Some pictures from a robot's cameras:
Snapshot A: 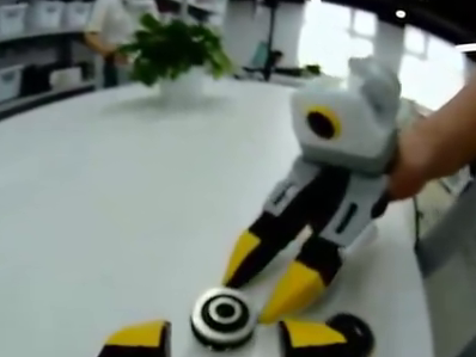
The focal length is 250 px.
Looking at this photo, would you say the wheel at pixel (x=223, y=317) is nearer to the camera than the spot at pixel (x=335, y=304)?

yes

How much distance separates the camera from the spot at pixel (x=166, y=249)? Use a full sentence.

The z-distance from the camera to the spot at pixel (x=166, y=249) is 8.4 inches.

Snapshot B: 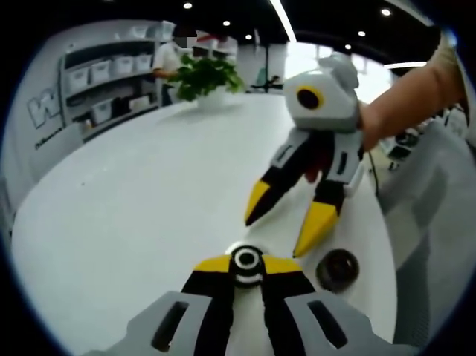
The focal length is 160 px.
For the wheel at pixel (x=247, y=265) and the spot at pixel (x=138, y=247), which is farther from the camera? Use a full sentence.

Between the wheel at pixel (x=247, y=265) and the spot at pixel (x=138, y=247), the greater distance from the camera belongs to the spot at pixel (x=138, y=247).

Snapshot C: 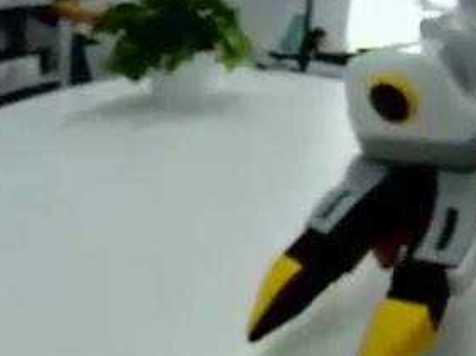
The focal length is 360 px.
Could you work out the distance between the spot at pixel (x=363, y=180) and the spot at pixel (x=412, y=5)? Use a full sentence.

The actual distance between the spot at pixel (x=363, y=180) and the spot at pixel (x=412, y=5) is close to 195.6 inches.

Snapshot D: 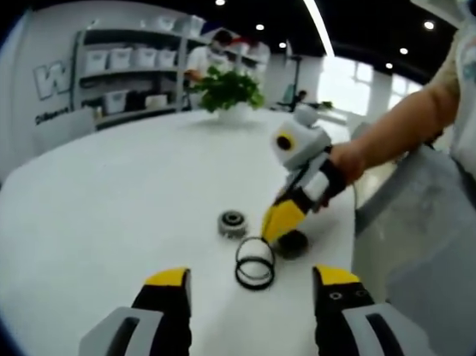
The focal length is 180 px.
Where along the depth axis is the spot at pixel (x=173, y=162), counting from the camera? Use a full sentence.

The spot at pixel (x=173, y=162) has a depth from the camera of 17.8 inches.

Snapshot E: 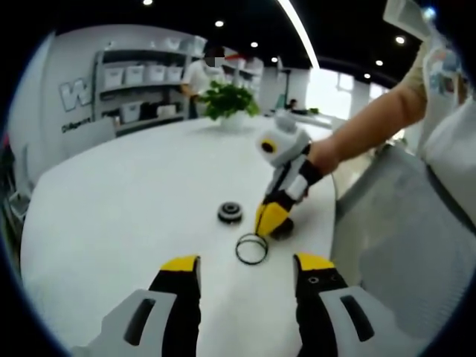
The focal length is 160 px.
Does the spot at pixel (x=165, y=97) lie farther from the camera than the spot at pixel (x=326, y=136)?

yes

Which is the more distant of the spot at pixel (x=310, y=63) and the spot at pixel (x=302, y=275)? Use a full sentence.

Of the spot at pixel (x=310, y=63) and the spot at pixel (x=302, y=275), the camera is farther from the spot at pixel (x=310, y=63).

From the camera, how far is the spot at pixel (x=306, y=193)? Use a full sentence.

In this image, the depth of the spot at pixel (x=306, y=193) is roughly 10.3 inches.

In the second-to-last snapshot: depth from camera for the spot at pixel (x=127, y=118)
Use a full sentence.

The z-distance from the camera to the spot at pixel (x=127, y=118) is 81.8 inches.

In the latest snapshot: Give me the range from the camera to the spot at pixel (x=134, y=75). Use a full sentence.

Measured from the camera, the spot at pixel (x=134, y=75) is 49.6 inches away.

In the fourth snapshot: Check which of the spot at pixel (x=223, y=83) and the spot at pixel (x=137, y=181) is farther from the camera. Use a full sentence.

Checking the spot at pixel (x=223, y=83) against the spot at pixel (x=137, y=181), the farther from the camera turns out to be the spot at pixel (x=223, y=83).

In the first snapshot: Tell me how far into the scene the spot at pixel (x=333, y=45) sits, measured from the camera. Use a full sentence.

The spot at pixel (x=333, y=45) lies at roughly 159.9 inches from the camera.

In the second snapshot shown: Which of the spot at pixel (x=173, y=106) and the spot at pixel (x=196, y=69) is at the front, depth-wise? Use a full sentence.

Comparing how far the spot at pixel (x=173, y=106) and the spot at pixel (x=196, y=69) are from the camera, the nearer is the spot at pixel (x=196, y=69).

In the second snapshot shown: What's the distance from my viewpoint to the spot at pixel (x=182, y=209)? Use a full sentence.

The spot at pixel (x=182, y=209) sits 7.6 inches from the camera.

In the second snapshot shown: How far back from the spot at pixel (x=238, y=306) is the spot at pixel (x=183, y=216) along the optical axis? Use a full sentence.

Along the optical axis, the spot at pixel (x=183, y=216) lies beyond the spot at pixel (x=238, y=306) by 3.1 inches.

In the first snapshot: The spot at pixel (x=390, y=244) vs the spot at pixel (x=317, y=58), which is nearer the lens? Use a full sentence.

Between the spot at pixel (x=390, y=244) and the spot at pixel (x=317, y=58), the one that comes first in depth is the spot at pixel (x=390, y=244).

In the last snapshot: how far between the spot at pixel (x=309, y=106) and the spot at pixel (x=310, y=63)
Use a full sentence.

The real-world distance between the spot at pixel (x=309, y=106) and the spot at pixel (x=310, y=63) is approximately 58.4 inches.

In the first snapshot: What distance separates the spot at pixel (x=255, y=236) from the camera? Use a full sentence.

The spot at pixel (x=255, y=236) has a depth from the camera of 7.4 inches.

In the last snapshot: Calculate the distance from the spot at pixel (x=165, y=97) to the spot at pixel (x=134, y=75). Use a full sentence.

The spot at pixel (x=165, y=97) and the spot at pixel (x=134, y=75) sit about 36.1 inches from each other.

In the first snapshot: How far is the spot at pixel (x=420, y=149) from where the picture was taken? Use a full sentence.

The z-distance from the camera to the spot at pixel (x=420, y=149) is 7.4 inches.

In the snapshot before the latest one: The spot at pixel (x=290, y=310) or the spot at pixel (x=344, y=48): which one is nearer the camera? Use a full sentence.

Of the two, the spot at pixel (x=290, y=310) and the spot at pixel (x=344, y=48), the one nearest the camera is the spot at pixel (x=290, y=310).

